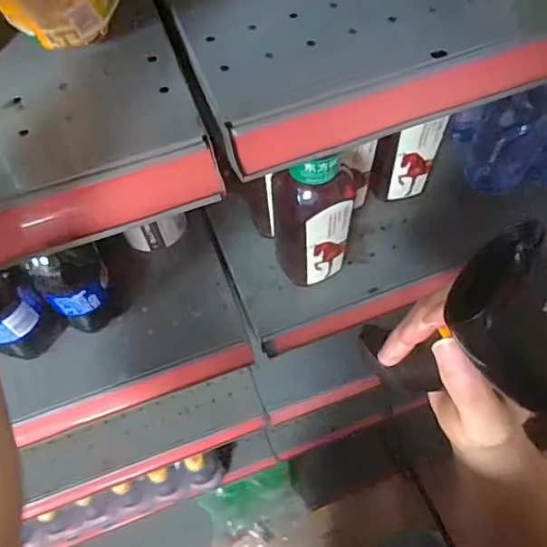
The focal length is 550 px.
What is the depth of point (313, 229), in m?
0.458
